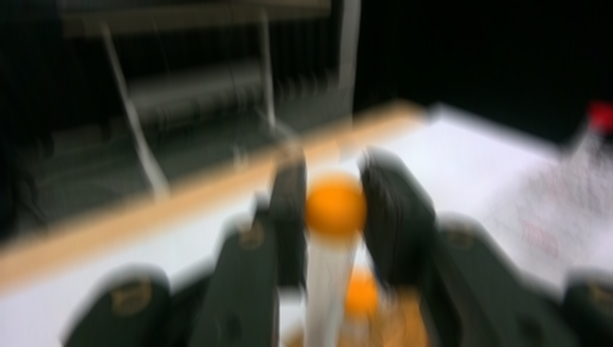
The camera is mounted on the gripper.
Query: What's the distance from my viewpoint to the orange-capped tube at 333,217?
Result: about 8.5 cm
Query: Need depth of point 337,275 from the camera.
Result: about 10.0 cm
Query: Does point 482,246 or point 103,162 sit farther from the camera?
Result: point 103,162
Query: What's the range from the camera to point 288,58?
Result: about 233.7 cm
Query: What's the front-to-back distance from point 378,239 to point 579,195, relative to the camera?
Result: about 22.8 cm
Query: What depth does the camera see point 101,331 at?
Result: about 5.0 cm
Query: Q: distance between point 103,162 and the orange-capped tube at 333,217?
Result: about 190.6 cm
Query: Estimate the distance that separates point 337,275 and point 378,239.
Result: about 2.3 cm
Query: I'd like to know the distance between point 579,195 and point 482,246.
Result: about 34.2 cm
